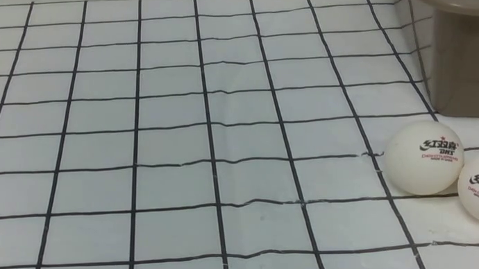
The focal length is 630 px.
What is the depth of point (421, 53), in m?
0.415
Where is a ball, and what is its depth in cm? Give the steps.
Position in the image: (425, 152)
Endpoints: (384, 157), (463, 157)
Apparent size = 463 - 384 = 79 px
True size ≈ 4.0 cm
Depth = focal length * true size / apparent size = 630 * 4.0 / 79 = 31.9 cm
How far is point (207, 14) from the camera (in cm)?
52.2
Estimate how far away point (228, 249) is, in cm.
31.8
